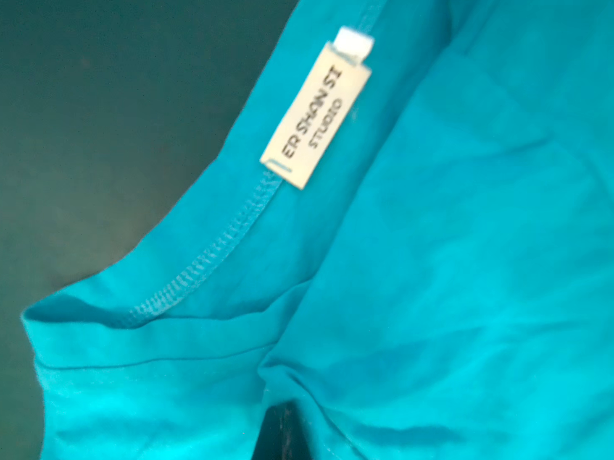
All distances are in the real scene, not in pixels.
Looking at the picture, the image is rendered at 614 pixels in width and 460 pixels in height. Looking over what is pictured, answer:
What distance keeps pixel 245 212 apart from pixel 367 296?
1.95 inches

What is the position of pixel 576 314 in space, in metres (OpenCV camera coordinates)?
(0.088, 0.026, 0.101)

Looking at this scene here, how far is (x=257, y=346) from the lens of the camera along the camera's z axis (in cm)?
9.9

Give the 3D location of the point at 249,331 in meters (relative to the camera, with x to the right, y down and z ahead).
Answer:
(-0.021, 0.034, 0.098)

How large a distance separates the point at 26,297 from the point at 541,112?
178mm

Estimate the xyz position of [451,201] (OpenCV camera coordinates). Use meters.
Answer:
(0.046, -0.008, 0.095)

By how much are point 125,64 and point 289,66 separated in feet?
0.17

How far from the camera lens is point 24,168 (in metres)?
0.09

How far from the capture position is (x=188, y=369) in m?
0.10

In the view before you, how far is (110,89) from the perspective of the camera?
8.7 cm

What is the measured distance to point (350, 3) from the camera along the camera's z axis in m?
0.09

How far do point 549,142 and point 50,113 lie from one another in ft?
0.52

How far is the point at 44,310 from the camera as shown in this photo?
88mm

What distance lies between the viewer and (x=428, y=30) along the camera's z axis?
90 millimetres

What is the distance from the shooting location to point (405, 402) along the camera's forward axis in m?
0.10

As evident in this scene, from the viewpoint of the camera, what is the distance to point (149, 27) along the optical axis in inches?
3.40

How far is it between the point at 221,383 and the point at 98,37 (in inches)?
4.52

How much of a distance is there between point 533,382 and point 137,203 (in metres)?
0.15
